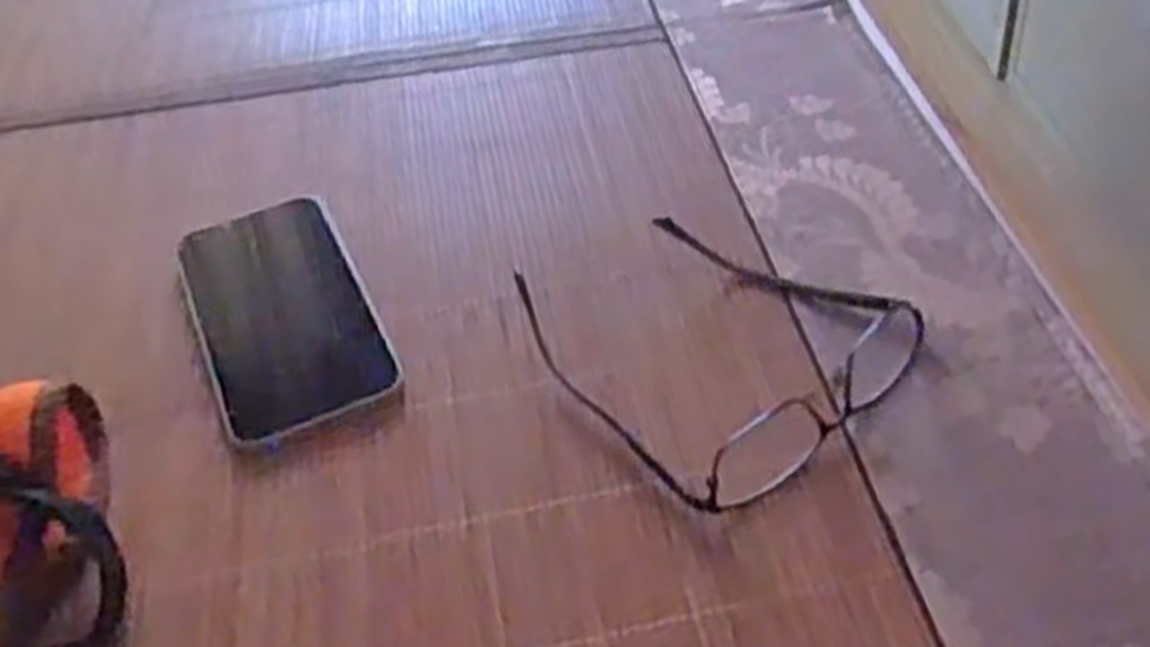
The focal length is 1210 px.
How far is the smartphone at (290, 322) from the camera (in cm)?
54.7
